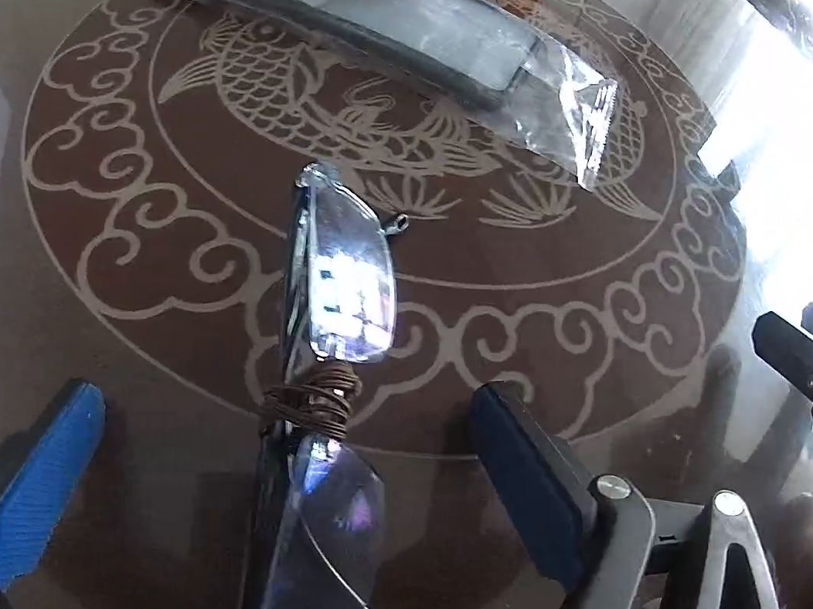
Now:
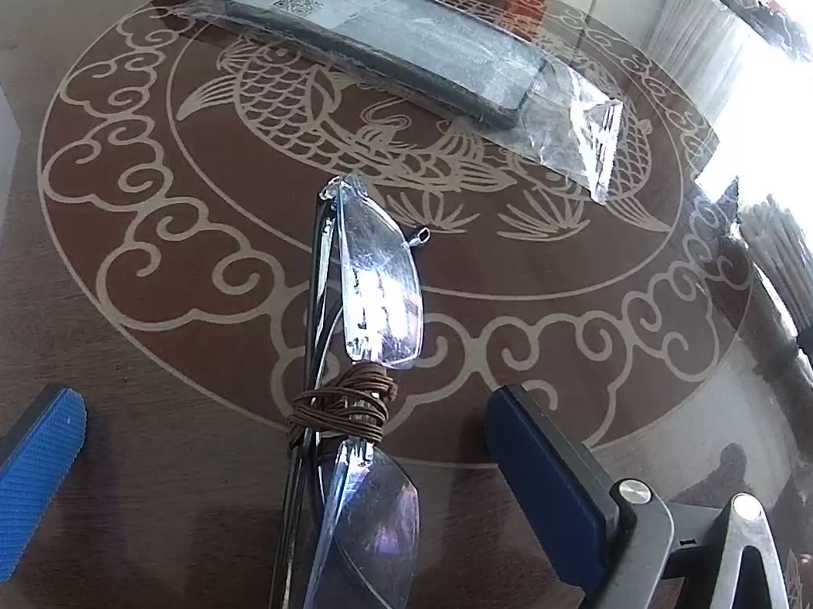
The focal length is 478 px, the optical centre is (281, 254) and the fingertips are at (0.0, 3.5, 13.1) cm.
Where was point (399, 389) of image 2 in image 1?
[365, 385]
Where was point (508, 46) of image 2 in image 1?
[499, 24]
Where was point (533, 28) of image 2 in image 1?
[527, 4]
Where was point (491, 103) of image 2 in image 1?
[477, 83]
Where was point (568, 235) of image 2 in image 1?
[552, 221]
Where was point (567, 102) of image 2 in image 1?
[558, 82]
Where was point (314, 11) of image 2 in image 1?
out of view
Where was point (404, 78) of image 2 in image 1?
[389, 57]
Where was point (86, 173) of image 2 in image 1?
[68, 159]
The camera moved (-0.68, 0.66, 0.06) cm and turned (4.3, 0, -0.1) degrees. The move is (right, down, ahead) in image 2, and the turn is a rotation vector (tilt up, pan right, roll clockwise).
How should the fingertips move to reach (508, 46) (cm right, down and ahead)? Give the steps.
Match in image 1: (499, 24)
Lens distortion: too large to triangulate
Depth ≈ 19.7 cm
Right of the camera ≈ 11.0 cm
Down from the camera ≈ -10.1 cm
From the fingertips = (right, down, depth) - fingertips = (11.0, -10.1, 19.7) - (0.0, 3.5, 13.1) = (11.0, -13.6, 6.6) cm
Between the fingers? no
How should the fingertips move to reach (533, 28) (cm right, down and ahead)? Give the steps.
Match in image 1: (527, 4)
Lens distortion: too large to triangulate
Depth ≈ 23.5 cm
Right of the camera ≈ 15.2 cm
Down from the camera ≈ -13.6 cm
From the fingertips = (right, down, depth) - fingertips = (15.2, -13.6, 23.5) - (0.0, 3.5, 13.1) = (15.2, -17.1, 10.4) cm
Between the fingers? no
